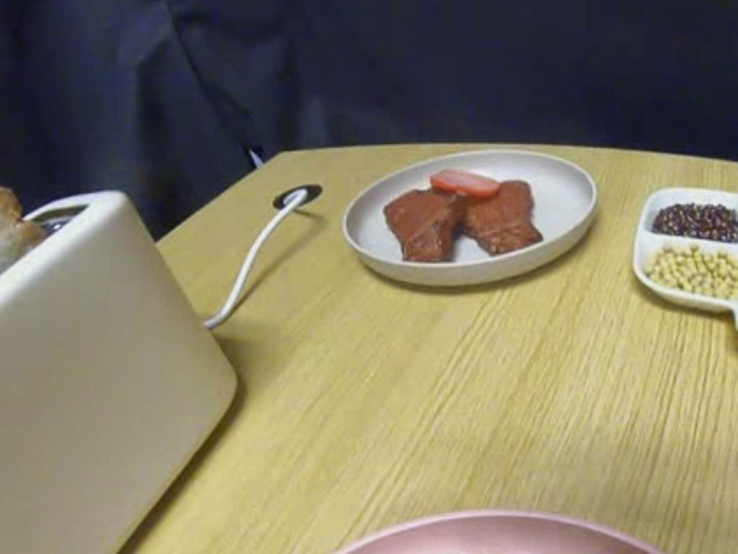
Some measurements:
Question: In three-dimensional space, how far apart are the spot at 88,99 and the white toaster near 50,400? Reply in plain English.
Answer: 92.7 cm

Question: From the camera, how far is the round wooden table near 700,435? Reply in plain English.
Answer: Around 25.0 cm.

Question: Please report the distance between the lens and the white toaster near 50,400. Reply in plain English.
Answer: The white toaster near 50,400 sits about 24.0 cm away.

